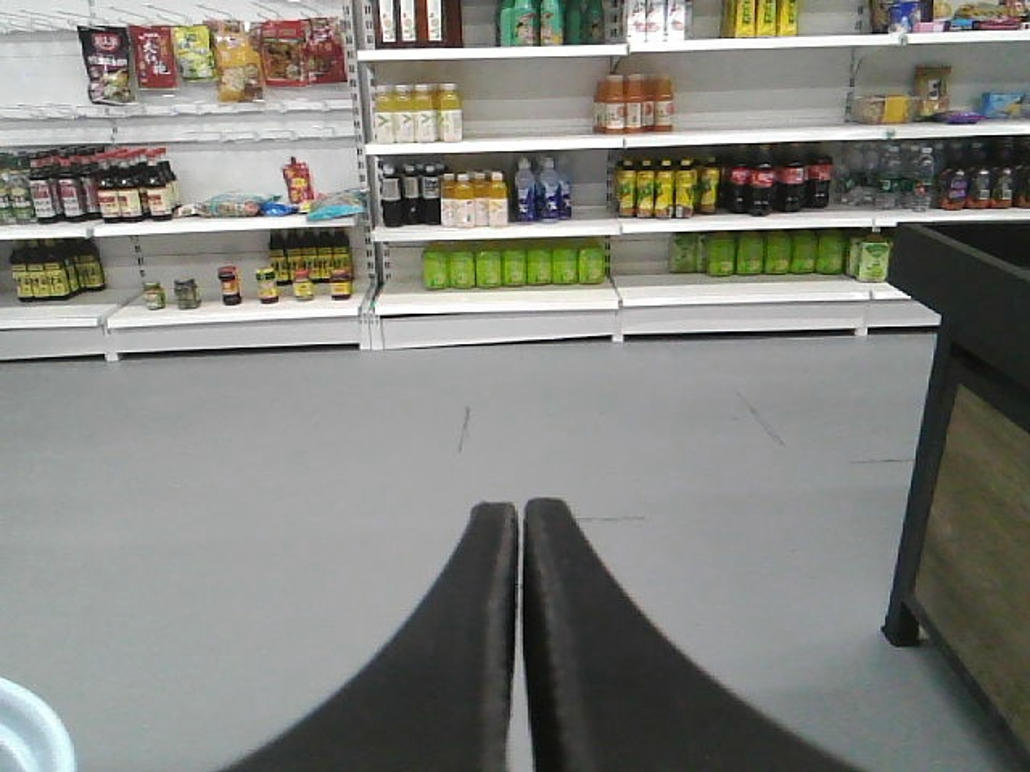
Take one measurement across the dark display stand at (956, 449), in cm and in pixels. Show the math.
Physical span ≈ 68.1 cm
Edges: (956, 227), (956, 668)
Span in pixels = 668 − 227 = 441 px
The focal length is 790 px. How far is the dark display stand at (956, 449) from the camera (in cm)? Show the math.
Depth = focal length × physical span / span in pixels = 790 × 68.1 / 441 = 122.0 cm
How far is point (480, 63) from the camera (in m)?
2.927
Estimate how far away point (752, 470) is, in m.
2.044
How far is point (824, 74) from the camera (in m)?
2.969
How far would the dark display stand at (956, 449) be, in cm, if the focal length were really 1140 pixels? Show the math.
Depth = focal length × physical span / span in pixels = 1140 × 68.1 / 441 = 176.0 cm
